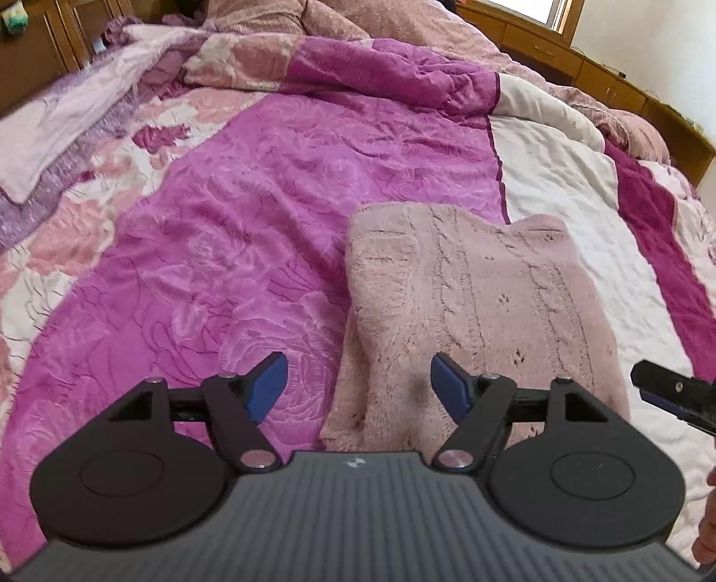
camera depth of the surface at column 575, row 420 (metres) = 0.074
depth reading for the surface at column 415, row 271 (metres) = 0.216
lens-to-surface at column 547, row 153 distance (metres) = 0.514
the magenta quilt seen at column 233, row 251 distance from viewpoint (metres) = 0.273
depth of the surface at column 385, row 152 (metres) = 0.444
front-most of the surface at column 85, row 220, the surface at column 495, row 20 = surface at column 85, row 220
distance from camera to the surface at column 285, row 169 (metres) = 0.369
